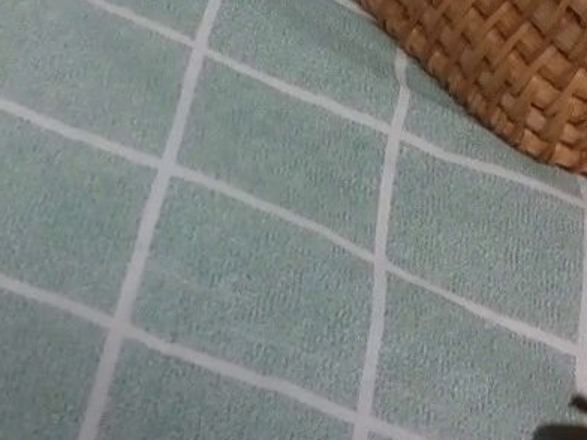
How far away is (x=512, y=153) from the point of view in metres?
0.317

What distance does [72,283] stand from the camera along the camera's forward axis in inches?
9.43

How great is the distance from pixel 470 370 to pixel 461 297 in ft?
0.059

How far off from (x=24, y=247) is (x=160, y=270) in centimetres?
2.6

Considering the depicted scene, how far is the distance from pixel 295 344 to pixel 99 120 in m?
0.060

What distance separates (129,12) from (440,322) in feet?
0.309

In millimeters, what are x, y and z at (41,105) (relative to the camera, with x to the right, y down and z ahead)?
(-50, -23, 263)

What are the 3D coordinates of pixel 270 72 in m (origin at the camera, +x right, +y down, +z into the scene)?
(-0.005, -0.033, 0.299)

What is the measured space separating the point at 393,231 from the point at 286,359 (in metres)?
0.047

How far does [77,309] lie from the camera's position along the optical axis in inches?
9.32

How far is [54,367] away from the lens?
8.94 inches

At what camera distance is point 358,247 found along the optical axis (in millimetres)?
277

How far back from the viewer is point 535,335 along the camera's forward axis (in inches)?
11.12

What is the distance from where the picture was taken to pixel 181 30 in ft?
0.969

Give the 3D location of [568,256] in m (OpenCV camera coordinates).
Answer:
(0.060, 0.008, 0.303)

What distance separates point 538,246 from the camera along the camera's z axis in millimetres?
301

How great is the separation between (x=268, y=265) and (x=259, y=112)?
4.1 centimetres

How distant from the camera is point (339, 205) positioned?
28.2 centimetres
